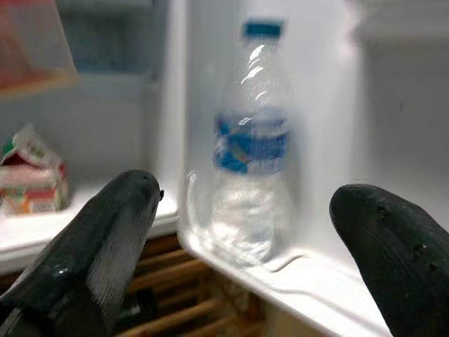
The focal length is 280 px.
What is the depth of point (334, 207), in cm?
10.0
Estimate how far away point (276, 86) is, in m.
0.229
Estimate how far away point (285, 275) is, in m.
0.259
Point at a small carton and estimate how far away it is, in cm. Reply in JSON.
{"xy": [33, 179], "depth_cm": 38.0}
